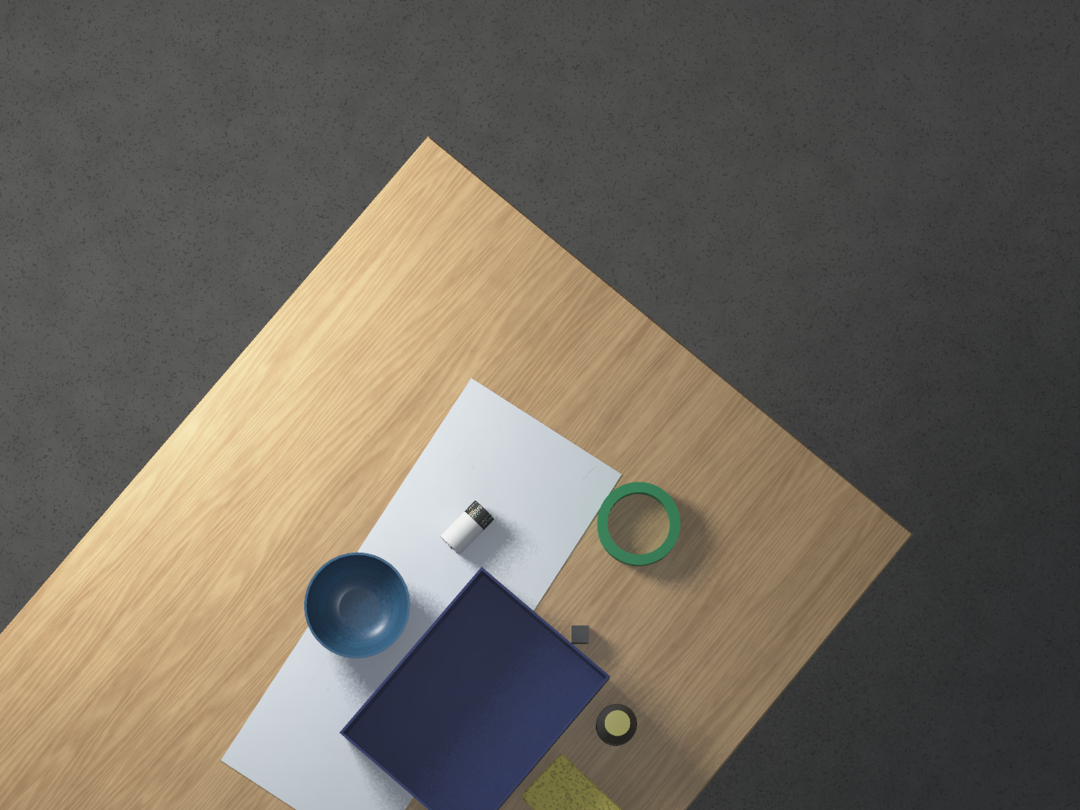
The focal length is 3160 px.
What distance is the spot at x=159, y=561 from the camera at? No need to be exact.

About 3.8 metres from the camera.

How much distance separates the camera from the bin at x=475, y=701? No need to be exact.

Roughly 3.8 metres.

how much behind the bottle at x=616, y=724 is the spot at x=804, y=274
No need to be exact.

Around 1.1 metres deeper.

